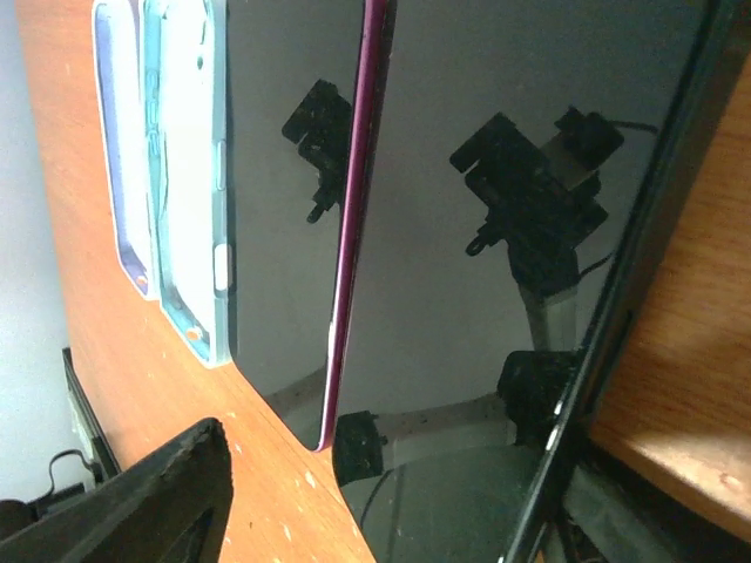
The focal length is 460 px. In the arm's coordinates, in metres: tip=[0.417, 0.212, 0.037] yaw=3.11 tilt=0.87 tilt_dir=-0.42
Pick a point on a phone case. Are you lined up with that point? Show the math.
Phone case: at (181, 32)
Going straight down, the gripper lands at: (431, 412)
Error right in the image ≈ -0.134 m
Error up in the image ≈ 0.115 m
Image right, in the arm's axes = (cos(yaw), sin(yaw)) = (cos(3.11), sin(3.11)) = (-1.000, 0.032)
Image up, in the arm's axes = (-sin(yaw), cos(yaw)) = (-0.032, -1.000)
Move = error right * image right + error up * image up = -0.134 * (-1.000, 0.032) + 0.115 * (-0.032, -1.000) = (0.130, -0.119) m
Target = tip + move = (0.417, 0.212) + (0.130, -0.119) = (0.547, 0.093) m
Distance to move = sqrt(0.130^2 + (-0.119)^2) = 0.176 m
Lined up (within 0.02 m)? 0.176 >= 0.02, so no
